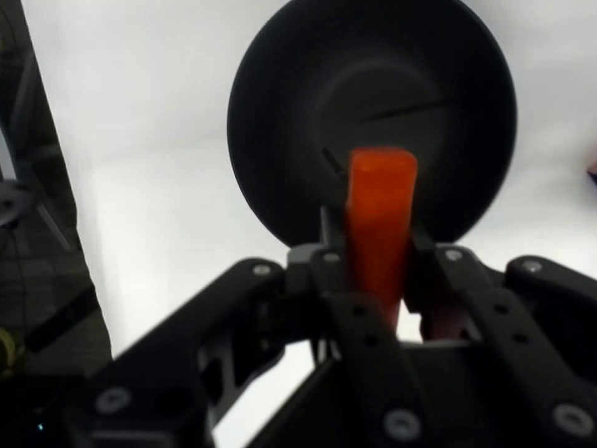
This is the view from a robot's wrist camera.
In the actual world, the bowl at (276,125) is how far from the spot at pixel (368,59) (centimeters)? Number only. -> 8.1
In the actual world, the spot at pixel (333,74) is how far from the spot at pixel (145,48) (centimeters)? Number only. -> 19.0
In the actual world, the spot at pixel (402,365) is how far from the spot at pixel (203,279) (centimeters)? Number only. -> 35.3
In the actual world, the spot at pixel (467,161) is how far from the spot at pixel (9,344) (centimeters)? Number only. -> 193.4
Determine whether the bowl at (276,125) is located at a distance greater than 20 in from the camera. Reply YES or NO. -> NO
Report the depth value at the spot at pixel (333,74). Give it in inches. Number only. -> 13.1
